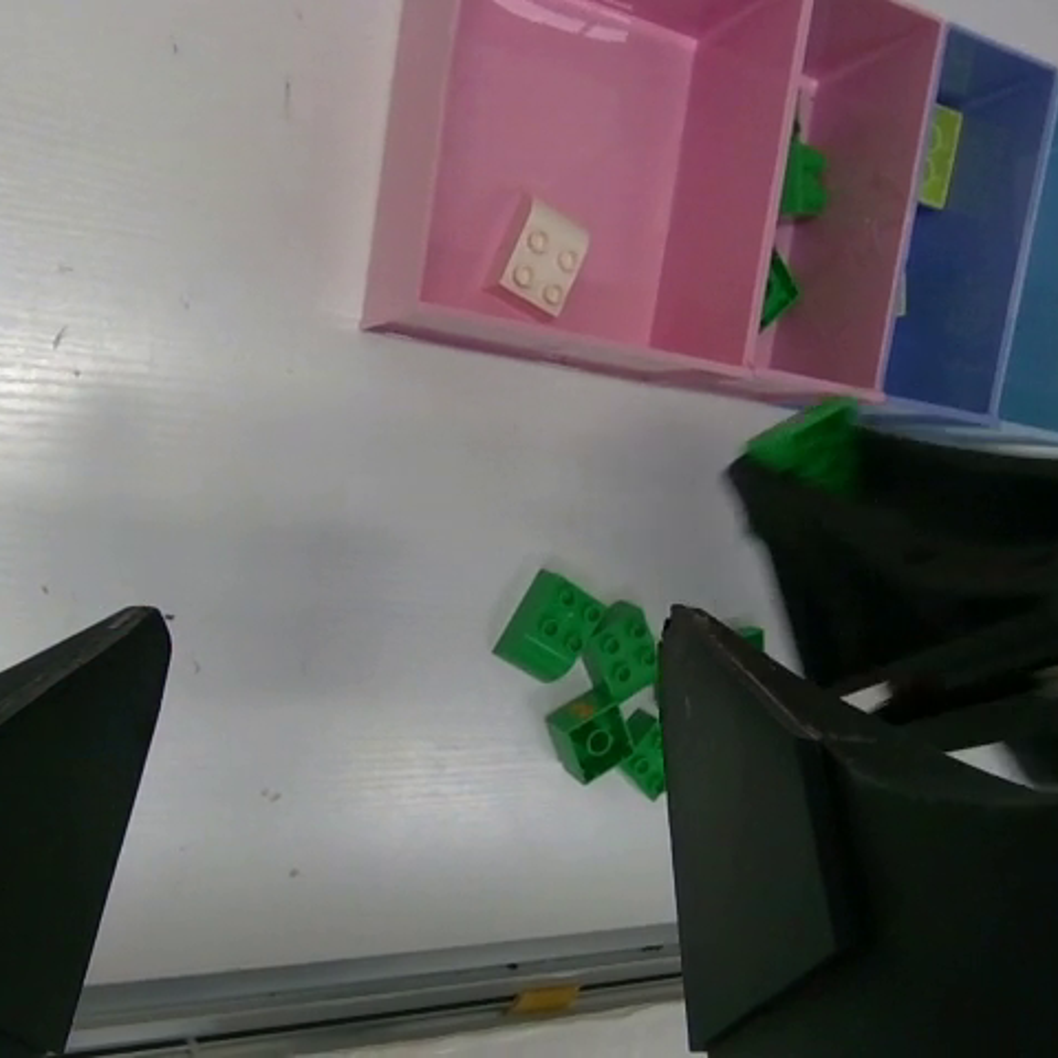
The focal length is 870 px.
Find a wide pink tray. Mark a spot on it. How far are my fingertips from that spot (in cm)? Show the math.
Where the fingertips would meet: pixel (381, 634), depth ≈ 14.9 cm
Wide pink tray: pixel (640, 115), depth ≈ 40.0 cm
Forward = object depth − fingertip depth = 40.0 − 14.9 = 25.1 cm
Right of the fingertips ≈ 11.0 cm
Down from the fingertips ≈ -21.3 cm
Total distance = √(forward² + right² + down²) = √(25.1² + 11.0² + (-21.3)²) = 34.7 cm
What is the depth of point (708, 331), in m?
0.379
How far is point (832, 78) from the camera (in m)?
0.421
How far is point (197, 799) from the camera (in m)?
0.373
